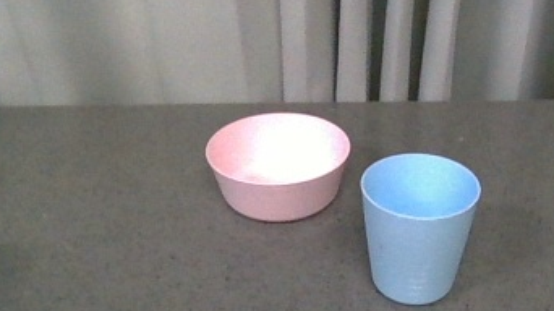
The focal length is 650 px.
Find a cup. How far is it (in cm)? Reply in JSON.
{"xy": [421, 198], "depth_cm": 45.6}
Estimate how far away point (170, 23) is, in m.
0.658
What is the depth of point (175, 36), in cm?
66.7
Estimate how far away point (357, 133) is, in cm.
64.6
